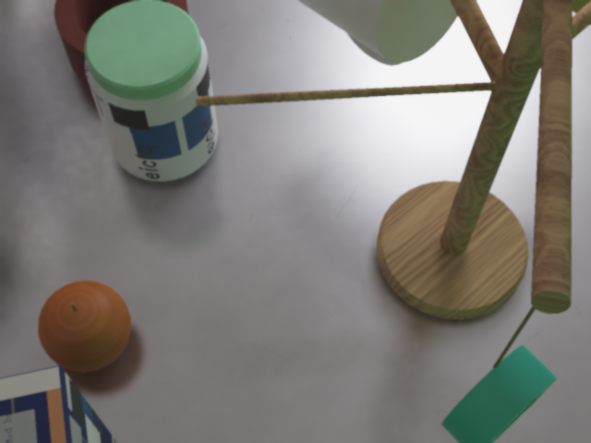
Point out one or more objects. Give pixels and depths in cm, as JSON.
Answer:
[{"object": "mug", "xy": [389, 25], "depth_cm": 52.0}]

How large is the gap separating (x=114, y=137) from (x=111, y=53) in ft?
0.238

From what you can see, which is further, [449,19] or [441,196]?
[441,196]

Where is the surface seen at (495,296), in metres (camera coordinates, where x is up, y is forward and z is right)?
(-0.054, 0.608, 0.143)

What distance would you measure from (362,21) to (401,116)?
7.39 inches

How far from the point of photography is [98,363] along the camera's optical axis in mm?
564

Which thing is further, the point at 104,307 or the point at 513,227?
the point at 513,227

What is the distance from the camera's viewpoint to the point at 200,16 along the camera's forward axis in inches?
29.47

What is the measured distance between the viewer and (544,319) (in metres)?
0.615

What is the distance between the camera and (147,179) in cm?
66.1

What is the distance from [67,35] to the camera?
676 mm

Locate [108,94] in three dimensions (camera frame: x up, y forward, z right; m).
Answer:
(0.087, 0.580, -0.128)

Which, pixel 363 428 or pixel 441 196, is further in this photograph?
pixel 441 196

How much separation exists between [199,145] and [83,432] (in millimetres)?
254

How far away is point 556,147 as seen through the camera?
0.297 meters

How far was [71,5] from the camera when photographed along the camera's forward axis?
27.19 inches

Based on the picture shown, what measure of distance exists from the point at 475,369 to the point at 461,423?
262mm

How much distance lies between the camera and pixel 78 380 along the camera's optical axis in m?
0.592
